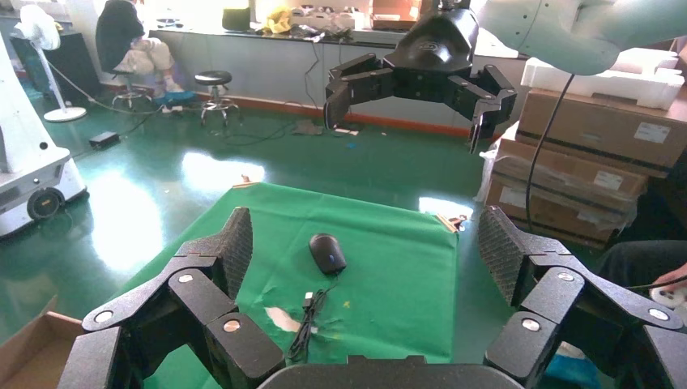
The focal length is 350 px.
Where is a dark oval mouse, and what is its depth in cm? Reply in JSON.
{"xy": [328, 252], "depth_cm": 66.9}
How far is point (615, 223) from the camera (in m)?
1.541
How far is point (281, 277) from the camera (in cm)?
65.3
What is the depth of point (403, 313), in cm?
59.9
